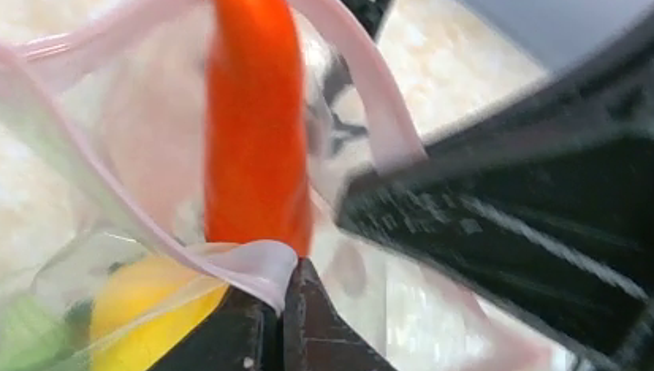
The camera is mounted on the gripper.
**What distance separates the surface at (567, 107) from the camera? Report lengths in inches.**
6.3 in.

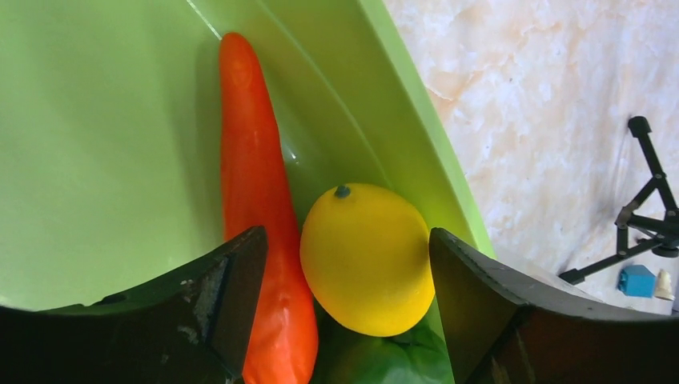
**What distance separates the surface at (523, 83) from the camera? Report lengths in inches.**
10.8 in.

